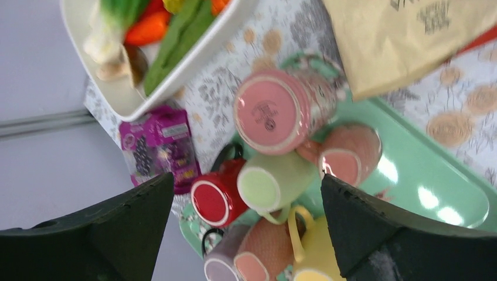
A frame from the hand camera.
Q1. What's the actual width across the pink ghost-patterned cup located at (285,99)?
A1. 78 mm.

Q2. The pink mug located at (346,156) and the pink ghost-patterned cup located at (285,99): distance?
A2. 82 mm.

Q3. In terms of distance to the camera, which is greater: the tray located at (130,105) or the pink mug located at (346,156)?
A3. The tray.

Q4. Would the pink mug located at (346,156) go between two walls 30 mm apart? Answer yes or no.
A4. No.

